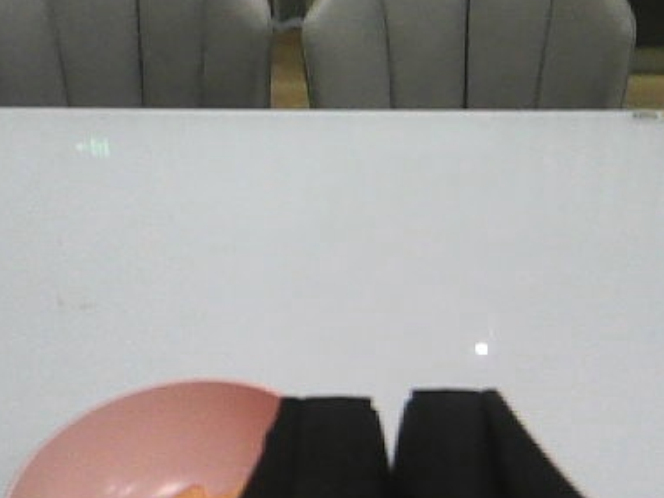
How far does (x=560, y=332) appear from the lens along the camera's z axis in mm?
539

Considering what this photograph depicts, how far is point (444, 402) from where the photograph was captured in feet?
0.376

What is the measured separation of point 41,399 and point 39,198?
0.942 ft

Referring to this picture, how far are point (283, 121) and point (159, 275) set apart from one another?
1.032 ft

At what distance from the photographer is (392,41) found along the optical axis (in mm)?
1278

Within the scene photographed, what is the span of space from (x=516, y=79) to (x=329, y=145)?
53.9 centimetres

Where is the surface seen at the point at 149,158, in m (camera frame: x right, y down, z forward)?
(-0.172, -0.086, 0.820)

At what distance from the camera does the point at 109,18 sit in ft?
4.531

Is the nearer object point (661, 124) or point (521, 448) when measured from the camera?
point (521, 448)

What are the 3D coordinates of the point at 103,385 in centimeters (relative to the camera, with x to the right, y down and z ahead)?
(-13.3, 8.0, 51.6)

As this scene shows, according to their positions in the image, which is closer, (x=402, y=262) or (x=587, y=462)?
(x=587, y=462)

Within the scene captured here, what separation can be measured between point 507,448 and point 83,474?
0.337 meters

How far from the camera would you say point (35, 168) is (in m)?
0.810

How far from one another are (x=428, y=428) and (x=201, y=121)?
2.691 ft

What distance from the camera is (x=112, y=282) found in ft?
2.038

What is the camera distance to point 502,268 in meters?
0.612

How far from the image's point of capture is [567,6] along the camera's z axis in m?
1.193

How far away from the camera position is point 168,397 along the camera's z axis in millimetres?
421

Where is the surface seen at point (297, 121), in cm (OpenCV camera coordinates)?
(-3.5, -13.2, 89.0)

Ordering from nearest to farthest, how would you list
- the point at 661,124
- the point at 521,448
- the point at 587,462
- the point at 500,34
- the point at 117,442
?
the point at 521,448 → the point at 117,442 → the point at 587,462 → the point at 661,124 → the point at 500,34

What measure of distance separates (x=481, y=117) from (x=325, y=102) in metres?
0.419

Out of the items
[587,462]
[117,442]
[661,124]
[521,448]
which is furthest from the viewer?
[661,124]

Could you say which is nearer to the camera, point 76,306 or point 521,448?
point 521,448
